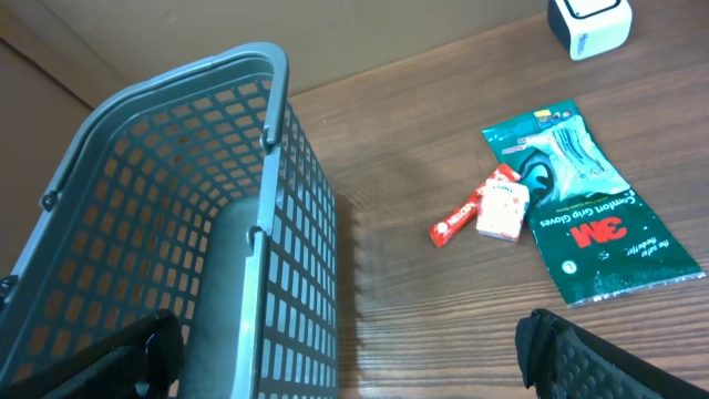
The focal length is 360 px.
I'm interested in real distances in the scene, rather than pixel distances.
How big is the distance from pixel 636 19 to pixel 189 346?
900 millimetres

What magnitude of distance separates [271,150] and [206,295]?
0.364 metres

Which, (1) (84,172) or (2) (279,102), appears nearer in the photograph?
(2) (279,102)

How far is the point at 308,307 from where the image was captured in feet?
1.237

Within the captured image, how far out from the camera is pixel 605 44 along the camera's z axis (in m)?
0.575

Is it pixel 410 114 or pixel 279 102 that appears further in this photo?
pixel 410 114

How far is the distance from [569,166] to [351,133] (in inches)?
14.61

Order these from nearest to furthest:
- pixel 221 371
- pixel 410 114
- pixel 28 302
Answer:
pixel 28 302 → pixel 221 371 → pixel 410 114

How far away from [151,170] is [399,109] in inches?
17.00

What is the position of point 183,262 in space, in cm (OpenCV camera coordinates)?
(-27.6, 9.8, 57.4)

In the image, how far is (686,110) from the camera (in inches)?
19.40

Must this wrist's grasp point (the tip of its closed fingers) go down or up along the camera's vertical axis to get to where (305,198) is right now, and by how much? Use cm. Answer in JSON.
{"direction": "up", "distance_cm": 3.6}

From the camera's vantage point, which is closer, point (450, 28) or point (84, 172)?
point (84, 172)

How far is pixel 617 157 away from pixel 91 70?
898 millimetres

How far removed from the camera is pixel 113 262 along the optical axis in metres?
0.456

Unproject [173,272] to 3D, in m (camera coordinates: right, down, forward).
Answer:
(-0.281, 0.110, 0.551)

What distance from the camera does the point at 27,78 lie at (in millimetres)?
556

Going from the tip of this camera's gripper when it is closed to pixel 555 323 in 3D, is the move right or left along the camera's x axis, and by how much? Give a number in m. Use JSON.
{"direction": "right", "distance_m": 0.048}

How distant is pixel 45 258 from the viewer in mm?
375

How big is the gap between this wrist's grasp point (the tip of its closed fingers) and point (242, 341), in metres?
0.178

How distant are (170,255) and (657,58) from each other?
2.658 feet

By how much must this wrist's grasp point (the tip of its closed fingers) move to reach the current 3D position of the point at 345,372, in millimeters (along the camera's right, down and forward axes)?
(-13, 193, 378)

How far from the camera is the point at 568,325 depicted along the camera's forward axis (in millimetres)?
80

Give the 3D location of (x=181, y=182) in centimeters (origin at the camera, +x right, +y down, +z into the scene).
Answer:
(-28.2, -3.0, 57.9)

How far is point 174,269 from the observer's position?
55.4cm

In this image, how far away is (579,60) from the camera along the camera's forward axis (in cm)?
59.5

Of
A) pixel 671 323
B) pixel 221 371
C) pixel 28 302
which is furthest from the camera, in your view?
pixel 221 371
